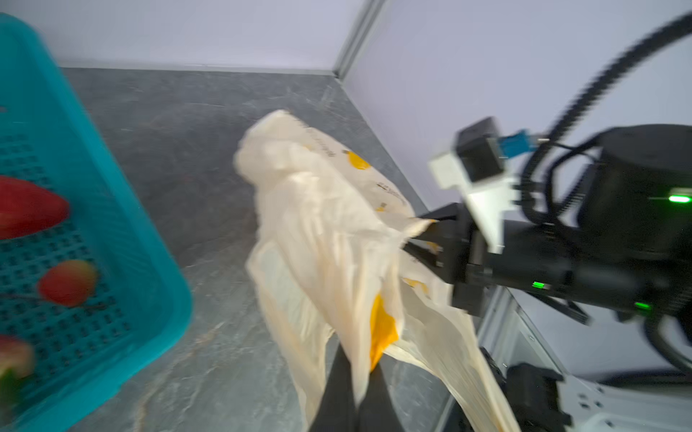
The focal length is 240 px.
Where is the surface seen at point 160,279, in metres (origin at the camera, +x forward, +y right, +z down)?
(0.209, -0.164, 0.054)

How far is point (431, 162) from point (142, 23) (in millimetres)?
499

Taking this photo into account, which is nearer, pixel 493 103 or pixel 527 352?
pixel 493 103

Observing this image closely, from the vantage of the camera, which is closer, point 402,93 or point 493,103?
point 493,103

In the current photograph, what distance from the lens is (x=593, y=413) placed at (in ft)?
0.942

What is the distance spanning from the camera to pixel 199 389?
264mm

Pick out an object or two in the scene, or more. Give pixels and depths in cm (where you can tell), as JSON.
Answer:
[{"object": "fruits", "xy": [33, 205]}, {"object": "bag", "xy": [329, 231]}, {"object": "teal basket", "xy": [123, 209], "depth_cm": 21.4}]

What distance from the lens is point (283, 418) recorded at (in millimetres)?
288

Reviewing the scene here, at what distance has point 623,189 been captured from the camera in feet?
0.477

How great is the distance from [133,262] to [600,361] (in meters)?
0.909

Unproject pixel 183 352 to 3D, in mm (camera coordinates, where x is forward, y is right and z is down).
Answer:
(270, -186, 146)

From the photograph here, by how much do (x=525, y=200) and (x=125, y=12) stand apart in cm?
56.6

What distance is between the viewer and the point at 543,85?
18.54 inches

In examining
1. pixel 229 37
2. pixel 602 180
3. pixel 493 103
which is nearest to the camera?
pixel 602 180

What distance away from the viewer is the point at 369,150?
625 millimetres

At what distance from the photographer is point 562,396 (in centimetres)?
32.1

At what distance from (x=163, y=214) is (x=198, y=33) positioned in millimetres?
331

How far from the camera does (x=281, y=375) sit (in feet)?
1.007
